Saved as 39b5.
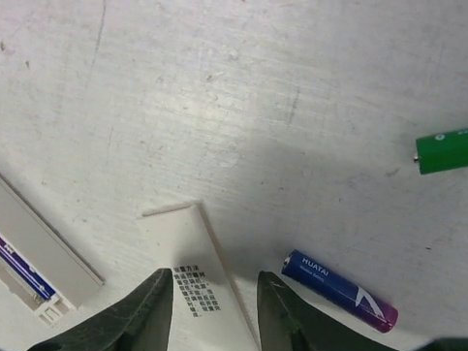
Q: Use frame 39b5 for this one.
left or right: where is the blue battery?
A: right
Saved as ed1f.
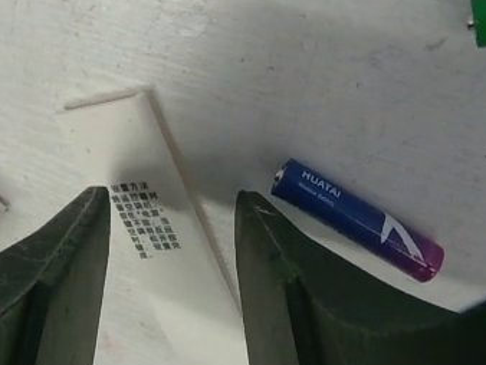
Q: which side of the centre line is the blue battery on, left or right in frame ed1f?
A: right
